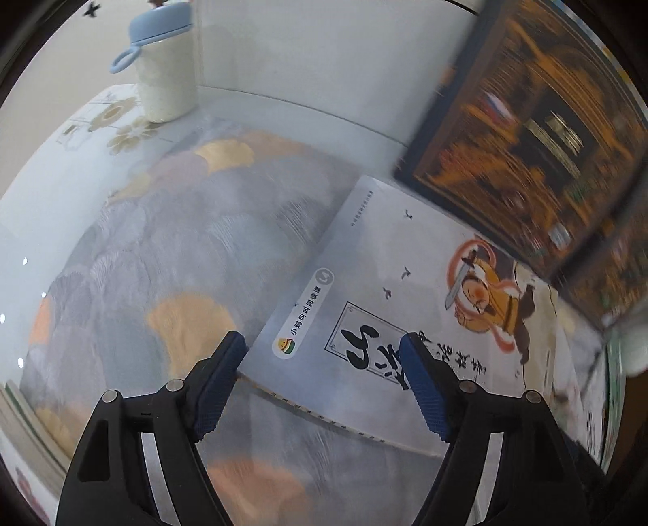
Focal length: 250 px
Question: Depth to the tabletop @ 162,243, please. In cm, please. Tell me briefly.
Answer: From the viewpoint of this photo, the tabletop @ 162,243 is 13.6 cm away.

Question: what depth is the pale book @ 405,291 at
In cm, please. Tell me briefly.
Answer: The camera sees the pale book @ 405,291 at a depth of 14.3 cm.

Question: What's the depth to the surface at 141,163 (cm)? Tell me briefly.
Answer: The estimated depth of the surface at 141,163 from the camera is 17.0 cm.

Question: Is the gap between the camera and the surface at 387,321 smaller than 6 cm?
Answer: Nope

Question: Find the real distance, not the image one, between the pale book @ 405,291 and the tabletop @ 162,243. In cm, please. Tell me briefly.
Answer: The pale book @ 405,291 and the tabletop @ 162,243 sit about 15.6 cm from each other.

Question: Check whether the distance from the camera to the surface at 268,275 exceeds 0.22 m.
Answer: Nope

